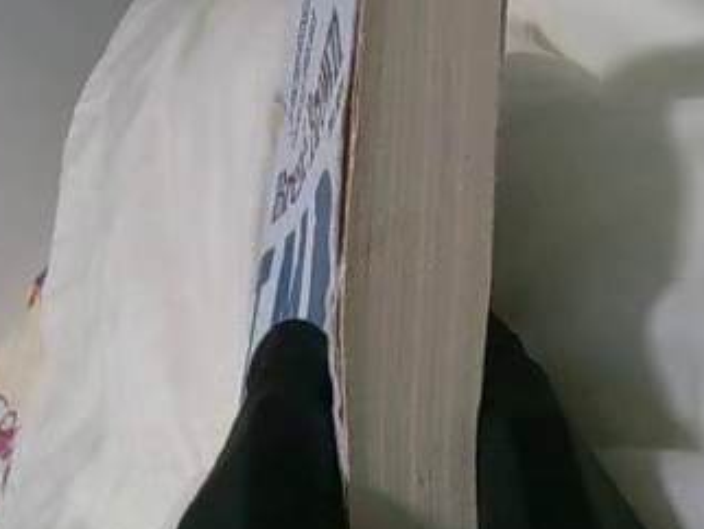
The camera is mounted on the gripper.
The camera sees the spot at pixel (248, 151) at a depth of 0.265m.
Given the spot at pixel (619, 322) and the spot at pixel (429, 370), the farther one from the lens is the spot at pixel (619, 322).
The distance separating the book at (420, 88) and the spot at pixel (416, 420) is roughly 0.032m.
